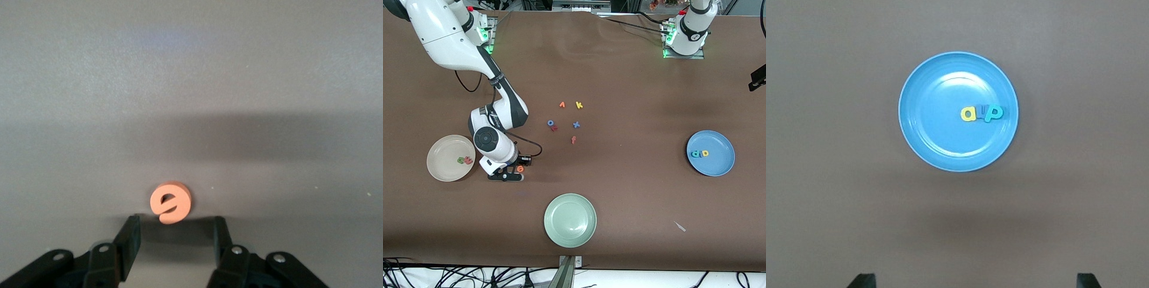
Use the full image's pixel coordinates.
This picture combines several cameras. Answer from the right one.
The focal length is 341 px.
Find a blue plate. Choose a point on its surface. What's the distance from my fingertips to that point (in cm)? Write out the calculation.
Where the fingertips would meet: pixel (978, 280), depth ≈ 16.4 cm
Blue plate: pixel (934, 136), depth ≈ 58.2 cm
Forward = object depth − fingertip depth = 58.2 − 16.4 = 41.8 cm
Right of the fingertips ≈ -10.0 cm
Down from the fingertips ≈ -8.9 cm
Total distance = √(forward² + right² + down²) = √(41.8² + (-10.0)² + (-8.9)²) = 43.9 cm
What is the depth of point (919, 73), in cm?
55.4
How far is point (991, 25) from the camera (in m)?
0.56
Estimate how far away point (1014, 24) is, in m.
0.56
